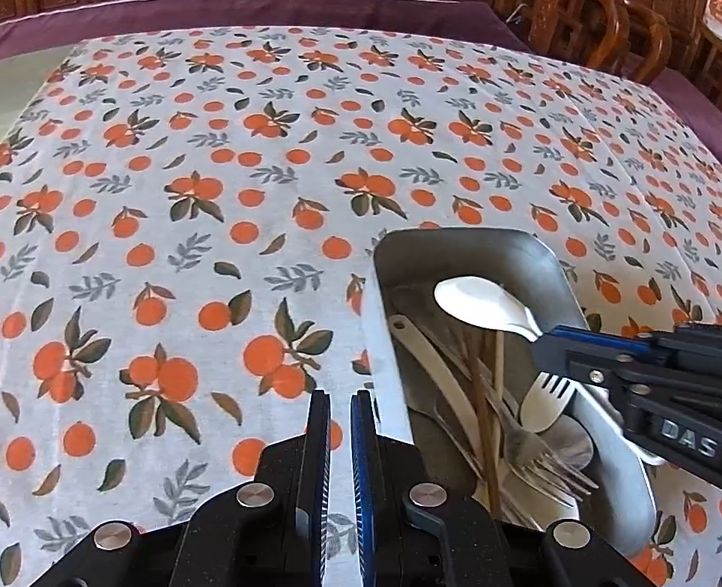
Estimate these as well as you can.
The distance between the lens and the point at (259, 379) is 10.2 in.
The distance from the camera to the point at (521, 339) comes out to 11.7 in.
The depth at the point at (192, 300) is 11.1 in.
In the depth comparison of the point at (71, 190) and the point at (135, 463), the closer one is the point at (135, 463).
